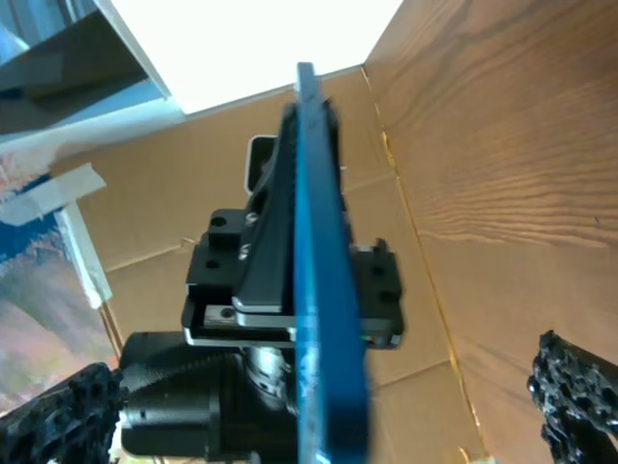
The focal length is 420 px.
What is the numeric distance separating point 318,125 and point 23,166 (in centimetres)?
76.5

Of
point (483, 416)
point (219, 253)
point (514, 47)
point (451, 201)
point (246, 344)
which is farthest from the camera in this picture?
point (483, 416)

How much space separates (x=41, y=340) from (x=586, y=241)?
0.811 meters

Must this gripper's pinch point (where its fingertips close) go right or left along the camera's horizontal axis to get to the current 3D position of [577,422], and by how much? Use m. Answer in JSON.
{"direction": "right", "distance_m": 0.053}

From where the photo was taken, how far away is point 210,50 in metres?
0.569

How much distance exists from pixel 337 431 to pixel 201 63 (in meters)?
0.628

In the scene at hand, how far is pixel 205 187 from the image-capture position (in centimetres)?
76.5

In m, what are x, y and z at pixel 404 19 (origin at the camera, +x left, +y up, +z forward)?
(-0.136, 0.300, 0.587)

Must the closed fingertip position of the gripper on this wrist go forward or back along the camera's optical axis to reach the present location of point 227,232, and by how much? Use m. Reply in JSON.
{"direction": "forward", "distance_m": 0.112}

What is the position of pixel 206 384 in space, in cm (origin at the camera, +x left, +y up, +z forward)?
(5.7, -8.4, 23.1)

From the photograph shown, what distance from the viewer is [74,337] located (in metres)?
0.724

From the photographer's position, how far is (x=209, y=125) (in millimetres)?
767

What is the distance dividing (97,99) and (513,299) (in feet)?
2.321

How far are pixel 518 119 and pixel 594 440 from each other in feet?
1.352

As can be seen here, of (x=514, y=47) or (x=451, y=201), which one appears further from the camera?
(x=451, y=201)

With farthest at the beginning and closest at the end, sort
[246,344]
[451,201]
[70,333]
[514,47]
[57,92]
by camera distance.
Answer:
[70,333] → [57,92] → [451,201] → [514,47] → [246,344]

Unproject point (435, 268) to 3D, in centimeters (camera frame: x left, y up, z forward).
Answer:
(-23.7, -6.8, 78.2)

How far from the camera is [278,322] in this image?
170 millimetres

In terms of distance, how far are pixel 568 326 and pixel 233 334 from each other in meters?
0.424

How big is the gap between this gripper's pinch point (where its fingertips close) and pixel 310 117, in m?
0.080

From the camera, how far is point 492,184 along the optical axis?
50.8cm

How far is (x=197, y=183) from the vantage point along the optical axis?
30.04 inches

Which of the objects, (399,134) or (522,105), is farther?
(399,134)

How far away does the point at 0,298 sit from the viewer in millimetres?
703

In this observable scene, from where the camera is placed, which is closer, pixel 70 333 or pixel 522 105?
pixel 522 105

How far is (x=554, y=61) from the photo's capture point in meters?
0.357

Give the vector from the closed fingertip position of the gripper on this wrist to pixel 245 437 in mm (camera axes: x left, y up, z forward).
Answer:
(36, -83, 144)
